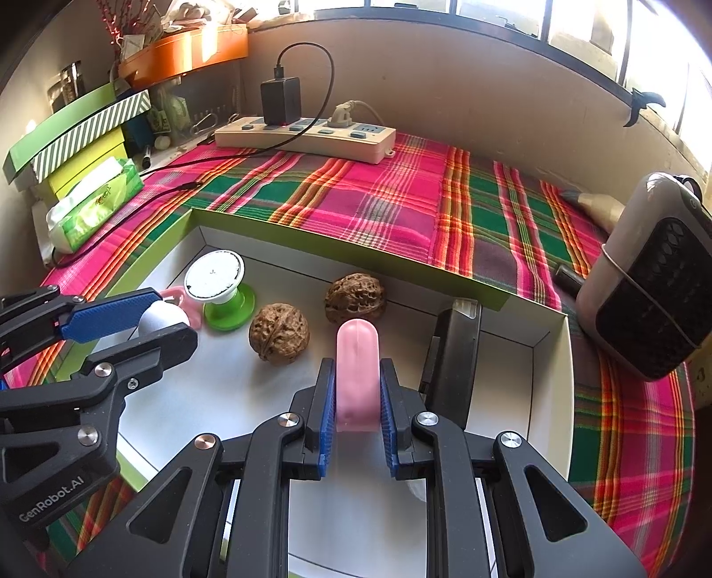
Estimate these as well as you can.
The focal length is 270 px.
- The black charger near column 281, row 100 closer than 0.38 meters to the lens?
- Yes
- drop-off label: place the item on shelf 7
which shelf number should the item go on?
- it should go on shelf 7.
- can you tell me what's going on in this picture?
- a robot gripper is holding a smooth pink object over a shallow white box with a few small items in it, on a table with a colorful plaid cloth.
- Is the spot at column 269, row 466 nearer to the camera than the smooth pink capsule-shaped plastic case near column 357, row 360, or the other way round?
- The spot at column 269, row 466
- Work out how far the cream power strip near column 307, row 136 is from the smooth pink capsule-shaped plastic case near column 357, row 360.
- 0.277 meters
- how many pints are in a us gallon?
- 8 pints
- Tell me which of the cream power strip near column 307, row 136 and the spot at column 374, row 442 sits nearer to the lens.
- The spot at column 374, row 442
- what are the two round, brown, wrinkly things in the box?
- they look like walnuts in their shells.
